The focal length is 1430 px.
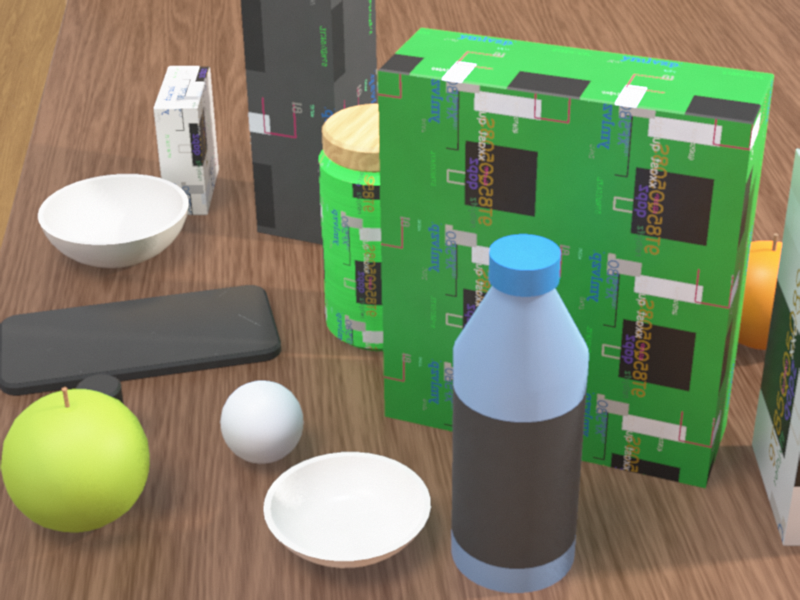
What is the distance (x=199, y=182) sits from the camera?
3.171ft

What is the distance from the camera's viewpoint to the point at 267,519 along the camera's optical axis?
0.679m

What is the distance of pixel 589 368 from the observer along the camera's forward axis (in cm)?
71.5

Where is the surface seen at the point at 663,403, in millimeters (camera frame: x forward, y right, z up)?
(709, 131, -51)

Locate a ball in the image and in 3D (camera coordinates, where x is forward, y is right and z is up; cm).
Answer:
(262, 422), at (72.2, -7.0, -6.2)

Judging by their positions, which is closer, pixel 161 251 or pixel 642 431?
pixel 642 431

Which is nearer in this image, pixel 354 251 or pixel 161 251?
pixel 354 251

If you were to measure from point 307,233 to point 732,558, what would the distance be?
1.245 feet

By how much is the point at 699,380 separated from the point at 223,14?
0.749m

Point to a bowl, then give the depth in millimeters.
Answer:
[347, 509], 710 millimeters

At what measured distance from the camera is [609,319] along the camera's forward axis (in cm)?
69.6

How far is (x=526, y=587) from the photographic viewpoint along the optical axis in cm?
66.3

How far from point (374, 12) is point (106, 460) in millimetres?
378

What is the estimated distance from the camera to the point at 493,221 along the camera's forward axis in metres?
0.692

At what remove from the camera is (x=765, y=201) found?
988mm

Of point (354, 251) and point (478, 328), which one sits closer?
point (478, 328)

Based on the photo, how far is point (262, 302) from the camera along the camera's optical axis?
2.847ft

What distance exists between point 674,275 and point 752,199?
0.173 ft

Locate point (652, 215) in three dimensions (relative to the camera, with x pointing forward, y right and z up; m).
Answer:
(0.659, 0.116, 0.039)
